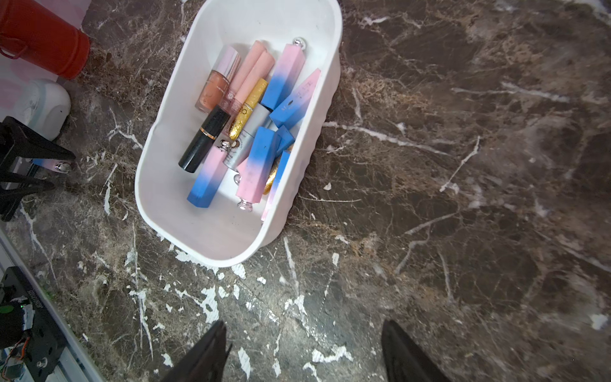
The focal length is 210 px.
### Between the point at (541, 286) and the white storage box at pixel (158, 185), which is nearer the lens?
point at (541, 286)

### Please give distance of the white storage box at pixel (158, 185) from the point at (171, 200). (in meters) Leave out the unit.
0.02

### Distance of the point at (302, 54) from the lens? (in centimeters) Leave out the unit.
24

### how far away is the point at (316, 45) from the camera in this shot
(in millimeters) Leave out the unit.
239

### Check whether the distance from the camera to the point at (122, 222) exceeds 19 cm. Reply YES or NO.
YES

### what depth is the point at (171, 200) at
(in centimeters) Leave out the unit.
24

